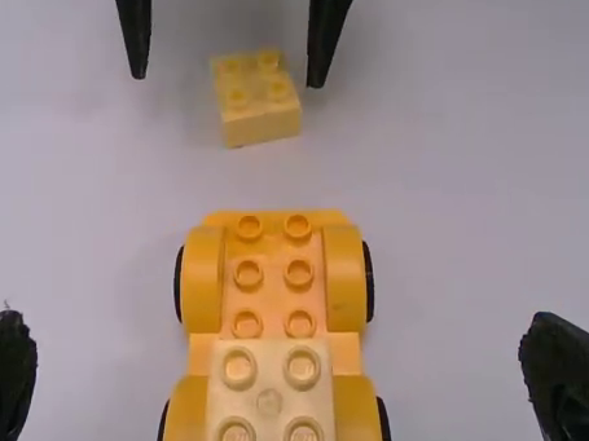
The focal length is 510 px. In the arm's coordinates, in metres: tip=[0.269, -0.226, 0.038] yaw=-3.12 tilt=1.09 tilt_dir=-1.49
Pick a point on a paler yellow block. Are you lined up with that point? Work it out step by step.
Paler yellow block: at (269, 401)
Where the gripper would land if lowered vertically: (289, 385)
Offset right in the picture ≈ -0.005 m
Offset up in the picture ≈ -0.004 m
Picture right, in the arm's axes = (cos(yaw), sin(yaw)) = (cos(-3.12), sin(-3.12)) = (-1.000, -0.022)
Picture up, in the arm's axes = (-sin(yaw), cos(yaw)) = (0.022, -1.000)
Move = offset right * picture right + offset up * picture up = -0.005 * (-1.000, -0.022) + (-0.004) * (0.022, -1.000) = (0.005, 0.004) m
Target = tip + move = (0.269, -0.226) + (0.005, 0.004) = (0.274, -0.222) m
Length of the move = sqrt(0.005^2 + 0.004^2) = 0.006 m
Lined up (within 0.02 m)? 0.006 < 0.02, so yes
